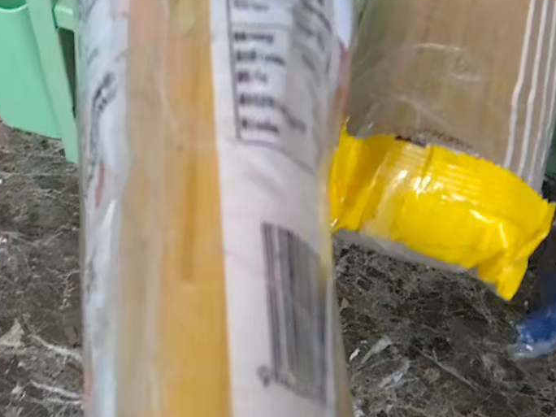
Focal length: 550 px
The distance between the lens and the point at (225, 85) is 83 mm.
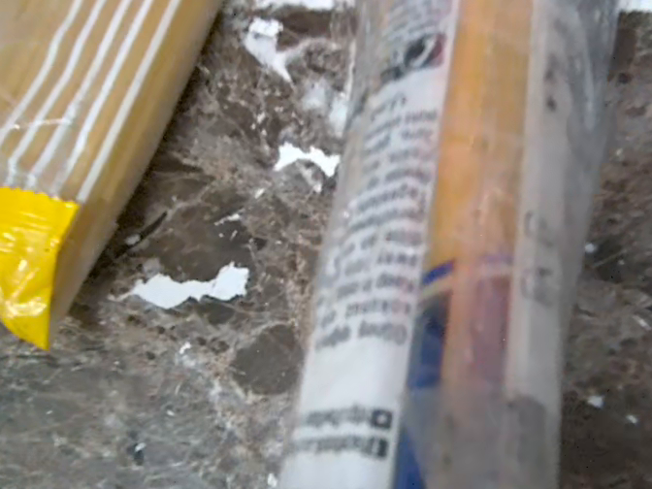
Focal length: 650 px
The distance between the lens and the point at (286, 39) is 190 mm.
